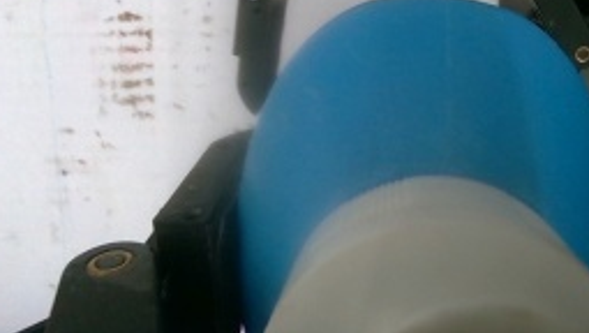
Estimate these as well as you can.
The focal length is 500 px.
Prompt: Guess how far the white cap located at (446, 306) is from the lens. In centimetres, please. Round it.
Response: The camera is 5 cm from the white cap located at (446, 306).

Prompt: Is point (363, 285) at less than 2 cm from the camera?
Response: no

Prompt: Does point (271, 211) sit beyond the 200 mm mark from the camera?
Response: no

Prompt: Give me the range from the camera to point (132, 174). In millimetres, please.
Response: About 361 mm from the camera.

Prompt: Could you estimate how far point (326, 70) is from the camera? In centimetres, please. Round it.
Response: The depth is 8 cm.

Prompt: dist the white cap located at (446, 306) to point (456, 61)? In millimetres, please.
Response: Around 43 mm, point to point.

